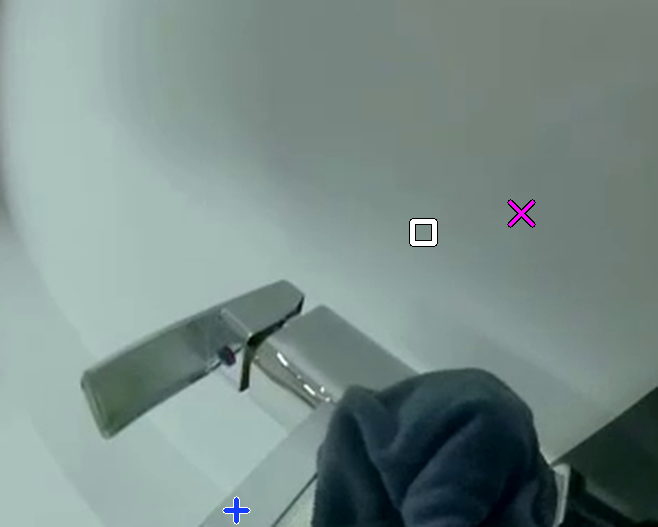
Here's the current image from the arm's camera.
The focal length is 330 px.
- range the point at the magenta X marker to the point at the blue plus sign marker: 15.5 centimeters.
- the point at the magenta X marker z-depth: 12.9 centimeters.
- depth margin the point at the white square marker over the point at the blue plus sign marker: 7.9 centimeters.
